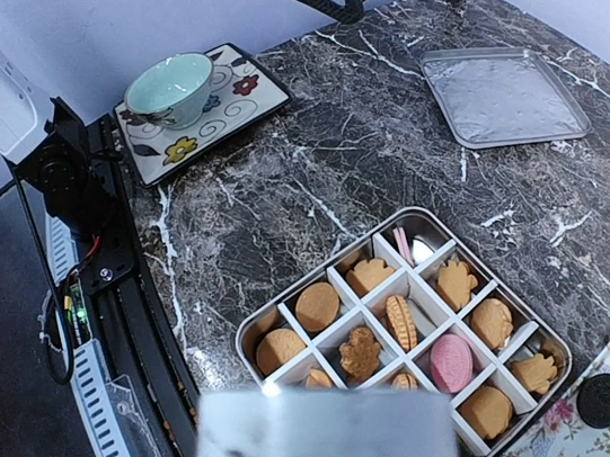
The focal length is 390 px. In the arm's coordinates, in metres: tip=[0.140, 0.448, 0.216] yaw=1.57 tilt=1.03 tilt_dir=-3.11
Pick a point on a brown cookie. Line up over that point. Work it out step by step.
Brown cookie: pixel (359, 352)
Where the gripper would land: (366, 437)
Error right in the picture ≈ -0.004 m
Error up in the picture ≈ 0.061 m
Picture right, in the arm's axes = (cos(yaw), sin(yaw)) = (cos(1.57), sin(1.57)) = (0.001, 1.000)
Picture up, in the arm's axes = (-sin(yaw), cos(yaw)) = (-1.000, 0.001)
Move = error right × picture right + error up × picture up = -0.004 × (0.001, 1.000) + 0.061 × (-1.000, 0.001) = (-0.061, -0.004) m
New position = tip + move = (0.140, 0.448) + (-0.061, -0.004) = (0.079, 0.444) m
Distance to move = √((-0.061)² + (-0.004)²) = 0.061 m
Lined up to begin with (within 0.02 m)? 0.061 ≥ 0.02, so no
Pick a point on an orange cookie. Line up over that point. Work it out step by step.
Orange cookie: pixel (454, 287)
Where the gripper would land: (366, 437)
Error right in the picture ≈ 0.072 m
Error up in the picture ≈ 0.110 m
Picture right, in the arm's axes = (cos(yaw), sin(yaw)) = (cos(1.57), sin(1.57)) = (0.001, 1.000)
Picture up, in the arm's axes = (-sin(yaw), cos(yaw)) = (-1.000, 0.001)
Move = error right × picture right + error up × picture up = 0.072 × (0.001, 1.000) + 0.110 × (-1.000, 0.001) = (-0.110, 0.072) m
New position = tip + move = (0.140, 0.448) + (-0.110, 0.072) = (0.030, 0.520) m
Distance to move = √((-0.110)² + 0.072²) = 0.131 m
Lined up to begin with (within 0.02 m)? 0.131 ≥ 0.02, so no
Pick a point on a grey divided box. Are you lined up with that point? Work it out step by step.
Grey divided box: pixel (434, 245)
Where the gripper would land: (366, 437)
Error right in the picture ≈ 0.059 m
Error up in the picture ≈ 0.145 m
Picture right, in the arm's axes = (cos(yaw), sin(yaw)) = (cos(1.57), sin(1.57)) = (0.001, 1.000)
Picture up, in the arm's axes = (-sin(yaw), cos(yaw)) = (-1.000, 0.001)
Move = error right × picture right + error up × picture up = 0.059 × (0.001, 1.000) + 0.145 × (-1.000, 0.001) = (-0.145, 0.059) m
New position = tip + move = (0.140, 0.448) + (-0.145, 0.059) = (-0.005, 0.507) m
Distance to move = √((-0.145)² + 0.059²) = 0.157 m
Lined up (within 0.02 m)? 0.157 ≥ 0.02, so no
